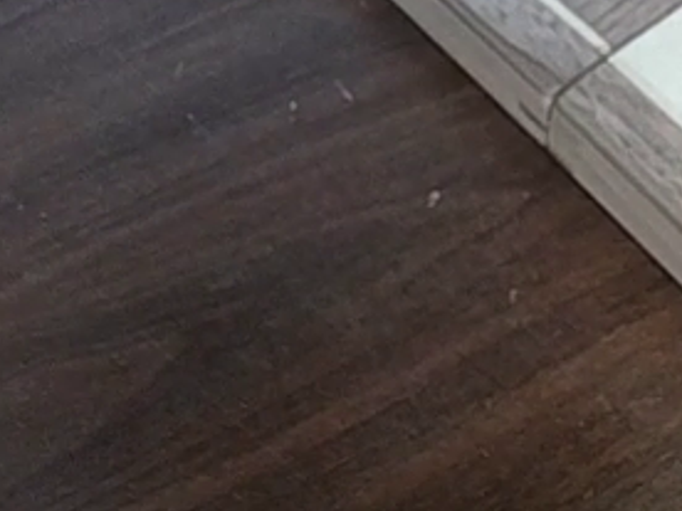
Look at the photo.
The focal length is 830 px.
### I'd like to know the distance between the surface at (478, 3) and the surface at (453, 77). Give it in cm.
Roughly 2.8 centimeters in a straight line.

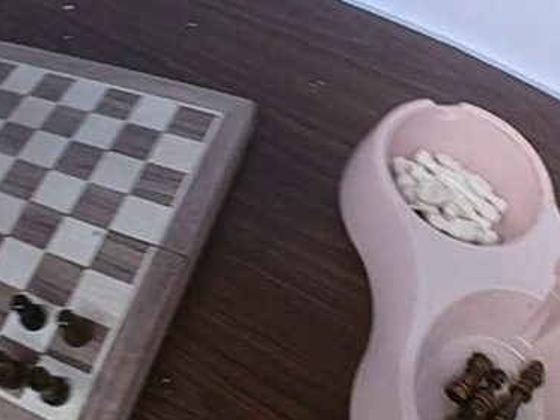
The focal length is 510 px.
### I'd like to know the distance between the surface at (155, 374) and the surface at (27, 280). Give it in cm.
Roughly 9.5 centimeters in a straight line.

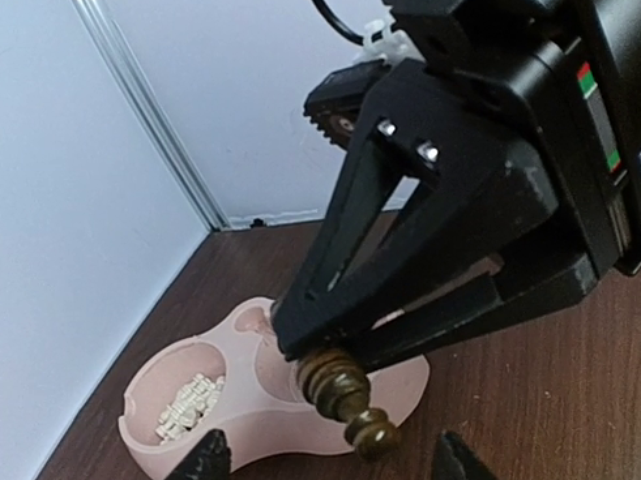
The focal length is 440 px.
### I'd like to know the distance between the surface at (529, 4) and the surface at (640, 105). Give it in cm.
Roughly 4.8 centimeters in a straight line.

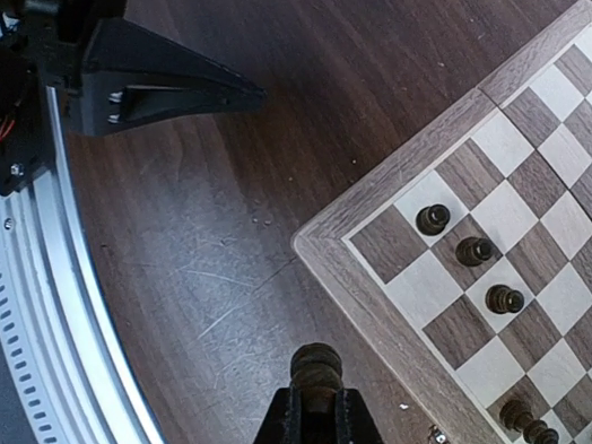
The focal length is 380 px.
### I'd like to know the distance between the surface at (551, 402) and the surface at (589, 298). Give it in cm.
Roughly 6.3 centimeters in a straight line.

